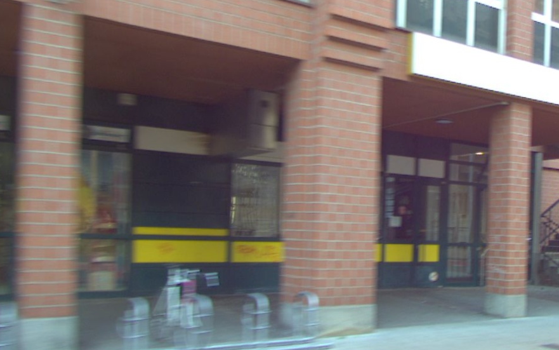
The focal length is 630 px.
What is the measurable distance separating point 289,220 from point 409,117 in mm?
5071

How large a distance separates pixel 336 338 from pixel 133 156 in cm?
539

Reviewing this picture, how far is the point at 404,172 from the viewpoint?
14499 millimetres

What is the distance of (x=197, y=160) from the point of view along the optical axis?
12.2 m

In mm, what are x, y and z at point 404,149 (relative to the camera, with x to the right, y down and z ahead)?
(2922, -577, 14535)

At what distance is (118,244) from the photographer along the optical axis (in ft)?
38.2

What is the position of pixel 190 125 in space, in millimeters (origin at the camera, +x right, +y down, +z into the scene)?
(-1631, -868, 12174)

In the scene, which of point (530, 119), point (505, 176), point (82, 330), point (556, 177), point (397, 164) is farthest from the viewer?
point (556, 177)

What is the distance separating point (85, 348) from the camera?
7.40 meters

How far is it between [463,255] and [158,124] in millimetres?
10595

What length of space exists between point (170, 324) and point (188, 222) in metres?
4.56

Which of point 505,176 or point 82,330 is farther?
point 505,176

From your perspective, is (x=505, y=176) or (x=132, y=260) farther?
(x=132, y=260)

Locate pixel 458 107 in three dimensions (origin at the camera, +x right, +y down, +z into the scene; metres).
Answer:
(3.34, -1.22, 11.61)

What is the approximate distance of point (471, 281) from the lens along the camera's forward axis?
15320 mm

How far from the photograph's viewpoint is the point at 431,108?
1192 centimetres

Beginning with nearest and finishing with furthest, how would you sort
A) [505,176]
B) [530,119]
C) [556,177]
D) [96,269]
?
[505,176] → [96,269] → [530,119] → [556,177]

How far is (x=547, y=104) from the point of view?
11089 millimetres

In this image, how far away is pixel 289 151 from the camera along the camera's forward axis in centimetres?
900

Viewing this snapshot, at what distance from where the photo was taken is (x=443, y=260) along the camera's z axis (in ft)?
48.8

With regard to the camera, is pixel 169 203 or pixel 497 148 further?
pixel 169 203

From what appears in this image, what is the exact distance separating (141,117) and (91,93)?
90cm

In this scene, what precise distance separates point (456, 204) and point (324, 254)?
10.9 m
